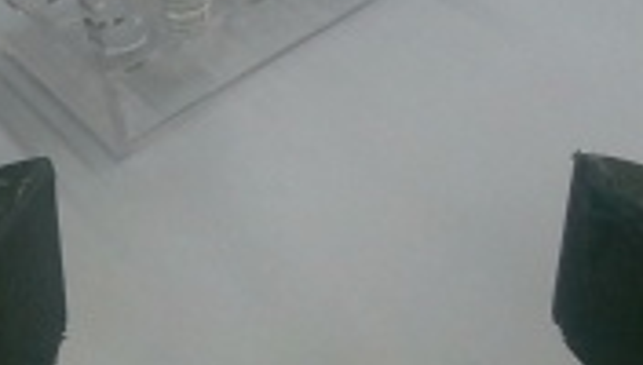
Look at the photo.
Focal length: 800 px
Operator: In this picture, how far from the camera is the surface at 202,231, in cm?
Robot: 22.7 centimeters
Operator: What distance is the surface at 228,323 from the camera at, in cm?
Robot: 20.6 centimeters
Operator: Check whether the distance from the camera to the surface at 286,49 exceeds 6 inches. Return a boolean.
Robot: true
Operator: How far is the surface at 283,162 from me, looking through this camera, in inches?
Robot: 9.6 inches
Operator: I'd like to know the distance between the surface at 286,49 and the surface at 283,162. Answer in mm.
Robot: 53 millimeters
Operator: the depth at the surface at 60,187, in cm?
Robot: 23.9 centimeters
